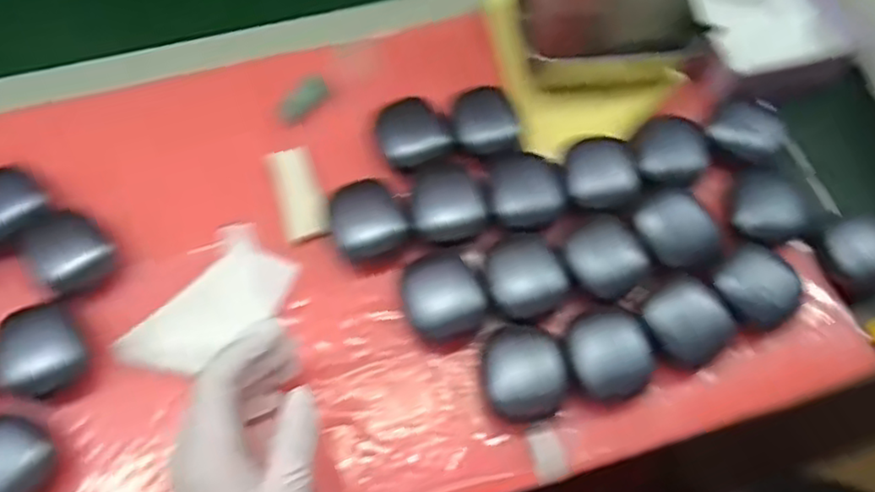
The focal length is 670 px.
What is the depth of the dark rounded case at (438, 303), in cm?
41.7
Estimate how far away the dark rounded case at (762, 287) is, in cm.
42.5
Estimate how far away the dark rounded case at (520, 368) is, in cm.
39.9
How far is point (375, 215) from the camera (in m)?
0.427
